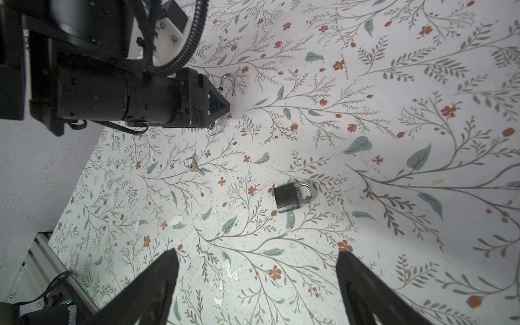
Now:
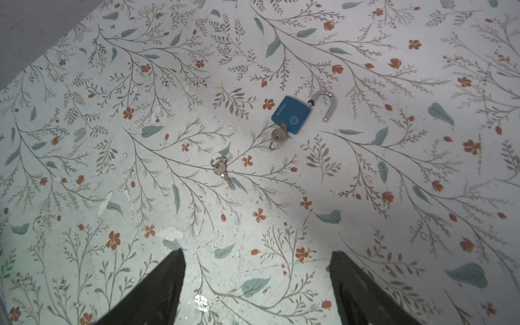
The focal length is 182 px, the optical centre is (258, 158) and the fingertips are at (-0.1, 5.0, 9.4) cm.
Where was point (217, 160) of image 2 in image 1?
[190, 162]
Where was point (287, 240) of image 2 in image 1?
[241, 187]
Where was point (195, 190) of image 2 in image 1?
[183, 187]
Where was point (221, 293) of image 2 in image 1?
[211, 239]
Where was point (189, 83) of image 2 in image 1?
[165, 128]
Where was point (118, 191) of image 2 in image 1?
[142, 212]
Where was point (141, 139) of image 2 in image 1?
[148, 175]
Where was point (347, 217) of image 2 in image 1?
[273, 153]
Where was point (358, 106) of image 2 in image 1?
[263, 83]
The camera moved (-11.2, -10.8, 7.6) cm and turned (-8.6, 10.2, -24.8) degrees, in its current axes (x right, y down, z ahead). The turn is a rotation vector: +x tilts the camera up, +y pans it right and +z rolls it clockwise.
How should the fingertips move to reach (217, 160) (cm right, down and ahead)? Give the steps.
Match in image 1: (190, 162)
Lens distortion: small
With the camera's turn undone = (190, 162) rotated by (8.6, -10.2, 24.8) degrees = (161, 95)
Parallax in y = 95 − 160 = -65 px
Pixels from centre = 95 − 158 = -63 px
Depth = (focal length × move down − pixels from centre × move ahead) ÷ parallax = (182 × (-10.8) − (-63) × 7.6) ÷ (-65) = (-1965.6 − (-478.8)) ÷ (-65) = -1486.8 ÷ (-65) = 22.9 cm
Right of the camera = (x − centre x) × depth ÷ focal length = (217 − 258) × 22.9 ÷ 182 = -5.2 cm
Down from the camera = (y − centre y) × depth ÷ focal length = (160 − 158) × 22.9 ÷ 182 = 0.3 cm
Offset = (right, down, depth) − fingertips = (-5.2, 0.3, 22.9) − (-0.1, 5.0, 9.4) = (-5.1, -4.7, 13.5) cm
Is that point where the fingertips would close? no
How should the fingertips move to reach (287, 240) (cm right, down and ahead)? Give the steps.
Match in image 1: (241, 187)
Lens distortion: small
With the camera's turn undone = (241, 187) rotated by (8.6, -10.2, 24.8) degrees = (204, 144)
Parallax in y = 144 − 240 = -96 px
Pixels from centre = 144 − 158 = -14 px
Depth = (focal length × move down − pixels from centre × move ahead) ÷ parallax = (182 × (-10.8) − (-14) × 7.6) ÷ (-96) = (-1965.6 − (-106.4)) ÷ (-96) = -1859.2 ÷ (-96) = 19.4 cm
Right of the camera ≈ 3.1 cm
Down from the camera ≈ 8.2 cm
Offset = (right, down, depth) − fingertips = (3.1, 8.2, 19.4) − (-0.1, 5.0, 9.4) = (3.2, 3.2, 10.0) cm
Is that point where the fingertips would close? no
